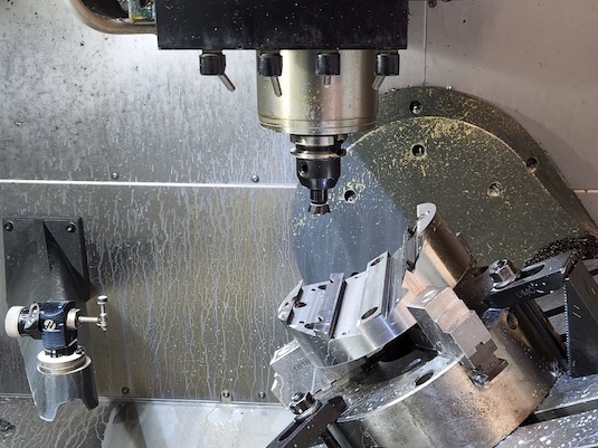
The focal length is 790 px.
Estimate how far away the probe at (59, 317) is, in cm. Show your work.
Edges: (48, 218), (50, 421)
True size ~ 29.9 cm
Size in pixels = sqrt((50 - 48)**2 + (421 - 218)**2) = 203 px
Depth = focal length * true size / size in pixels = 790 * 29.9 / 203 = 116.4 cm
